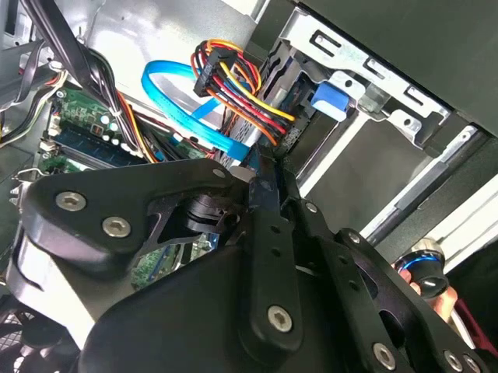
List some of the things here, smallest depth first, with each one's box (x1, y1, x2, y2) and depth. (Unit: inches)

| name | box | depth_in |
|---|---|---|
| blue plastic latch | [311, 82, 349, 122] | 5.4 |
| multicolored wire bundle | [191, 39, 295, 145] | 5.7 |
| blue flat cable | [142, 61, 249, 161] | 6.1 |
| black cable bundle | [21, 0, 186, 162] | 7.8 |
| blue flat cable | [191, 98, 221, 119] | 9.2 |
| multicolored wire bundle | [0, 71, 68, 148] | 10.8 |
| green circuit board | [56, 87, 205, 159] | 11.2 |
| black computer fan | [0, 302, 79, 373] | 12.0 |
| green circuit board | [38, 152, 86, 175] | 12.3 |
| green circuit board | [132, 233, 212, 290] | 15.4 |

